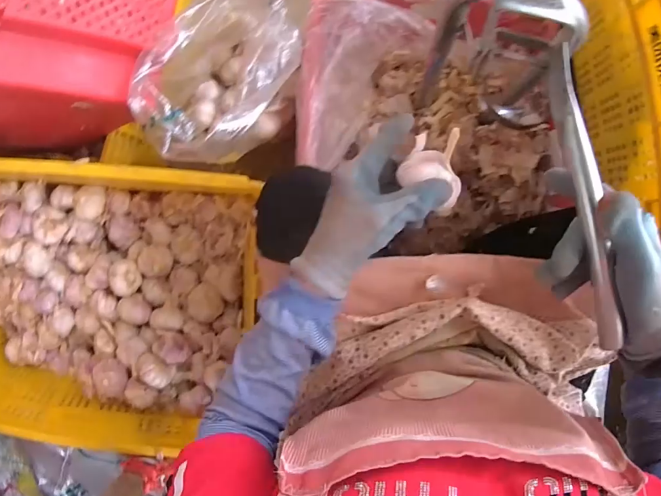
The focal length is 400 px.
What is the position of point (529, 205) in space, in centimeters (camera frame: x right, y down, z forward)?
(33.3, -6.6, 61.4)

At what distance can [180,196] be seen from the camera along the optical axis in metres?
0.612

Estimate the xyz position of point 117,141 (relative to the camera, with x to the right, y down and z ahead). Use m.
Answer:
(-0.386, -0.183, 0.636)

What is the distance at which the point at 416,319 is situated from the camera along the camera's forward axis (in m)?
0.426

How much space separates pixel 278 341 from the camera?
1.163 ft

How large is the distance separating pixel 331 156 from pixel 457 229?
0.838 ft

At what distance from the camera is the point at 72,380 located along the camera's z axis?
1.900 feet

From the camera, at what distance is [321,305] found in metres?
0.365

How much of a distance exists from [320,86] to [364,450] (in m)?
0.503

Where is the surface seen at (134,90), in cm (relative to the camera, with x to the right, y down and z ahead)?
(-23.3, -17.8, 40.6)

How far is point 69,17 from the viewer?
0.330m

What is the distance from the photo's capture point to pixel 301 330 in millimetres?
345

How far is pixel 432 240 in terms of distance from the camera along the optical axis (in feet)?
2.263

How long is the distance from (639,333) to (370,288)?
290mm

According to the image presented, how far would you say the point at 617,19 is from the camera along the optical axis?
374 mm
